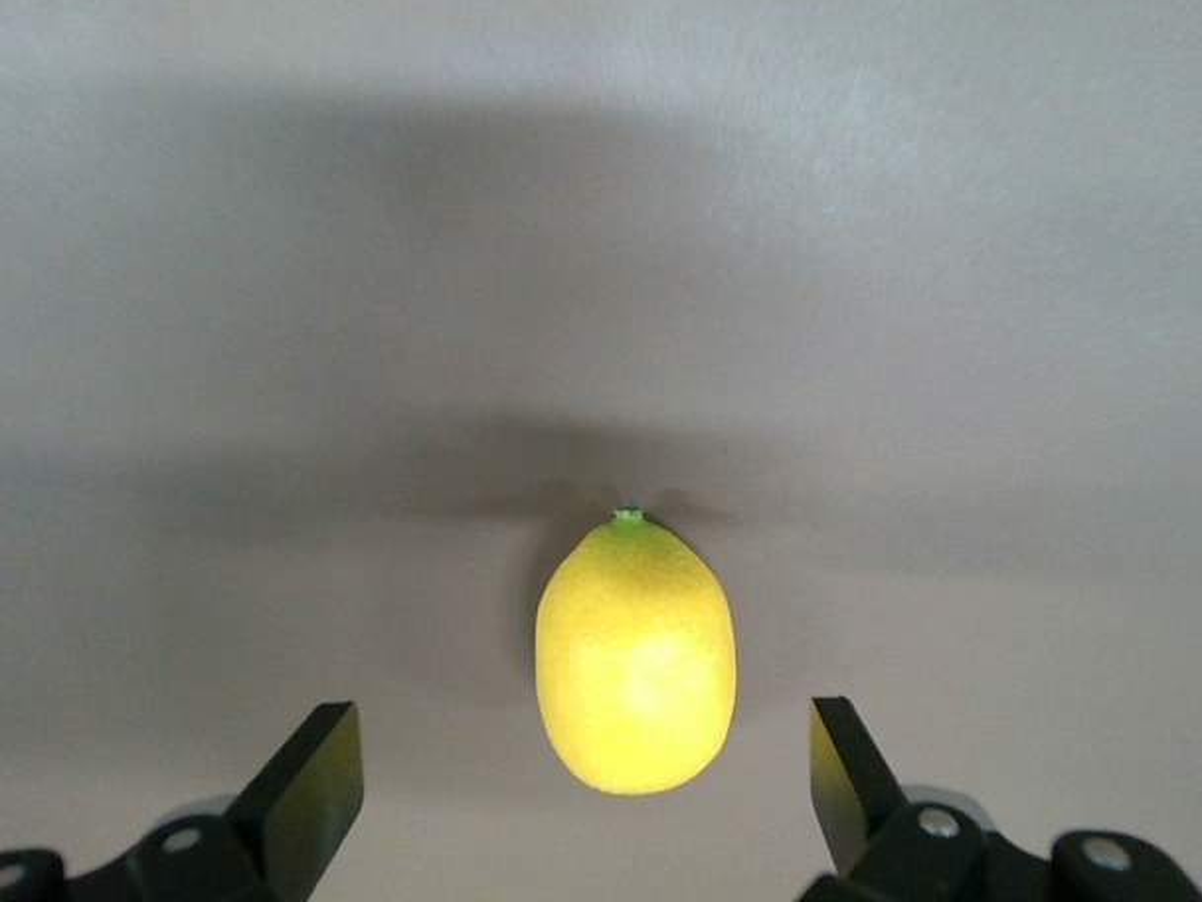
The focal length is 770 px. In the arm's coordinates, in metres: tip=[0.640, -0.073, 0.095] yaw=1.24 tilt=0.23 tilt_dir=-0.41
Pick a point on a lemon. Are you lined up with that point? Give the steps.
Lemon: at (637, 653)
Going straight down, the gripper lands at: (598, 596)
Error right in the picture ≈ 0.010 m
Error up in the picture ≈ -0.011 m
Picture right, in the arm's axes = (cos(yaw), sin(yaw)) = (cos(1.24), sin(1.24)) = (0.325, 0.946)
Picture up, in the arm's axes = (-sin(yaw), cos(yaw)) = (-0.946, 0.325)
Move = error right × picture right + error up × picture up = 0.010 × (0.325, 0.946) + (-0.011) × (-0.946, 0.325) = (0.014, 0.006) m
New position = tip + move = (0.640, -0.073) + (0.014, 0.006) = (0.654, -0.067) m
Length of the move = √(0.014² + 0.006²) = 0.015 m
Lined up (within 0.02 m)? 0.015 < 0.02, so yes
